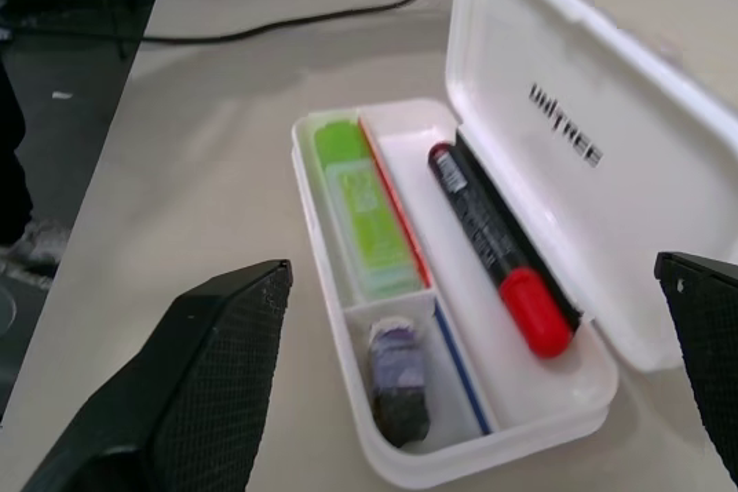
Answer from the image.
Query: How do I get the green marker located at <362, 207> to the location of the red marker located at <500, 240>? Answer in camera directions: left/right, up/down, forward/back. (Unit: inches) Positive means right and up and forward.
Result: (2, -1, -1)
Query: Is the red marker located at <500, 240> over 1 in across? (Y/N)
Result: N.
